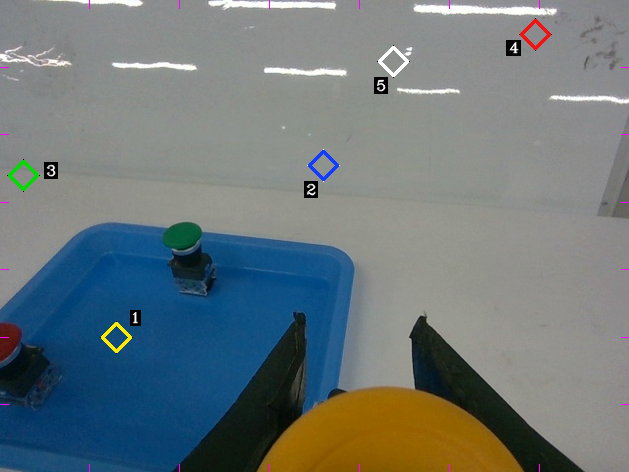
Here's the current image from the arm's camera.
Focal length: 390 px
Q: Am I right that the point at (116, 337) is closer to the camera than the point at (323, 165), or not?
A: yes
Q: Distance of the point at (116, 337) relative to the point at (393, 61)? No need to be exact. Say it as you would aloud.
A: four hundred fifty-five millimetres
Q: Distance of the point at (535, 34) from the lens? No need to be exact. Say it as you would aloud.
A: four hundred seventy-four millimetres
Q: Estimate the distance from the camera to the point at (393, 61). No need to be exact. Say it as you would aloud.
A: five hundred six millimetres
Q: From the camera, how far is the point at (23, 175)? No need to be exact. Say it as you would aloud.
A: six hundred twenty-five millimetres
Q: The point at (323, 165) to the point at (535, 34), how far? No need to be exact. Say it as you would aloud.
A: three hundred eight millimetres
